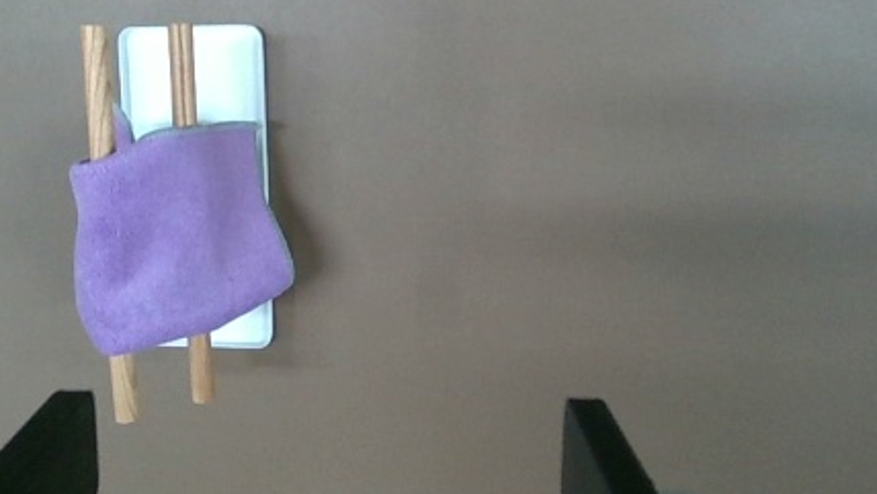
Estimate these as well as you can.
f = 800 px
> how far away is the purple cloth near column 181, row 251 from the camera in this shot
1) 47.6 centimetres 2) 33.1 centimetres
1
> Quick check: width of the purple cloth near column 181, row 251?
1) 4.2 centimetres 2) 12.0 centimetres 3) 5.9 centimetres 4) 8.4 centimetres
2
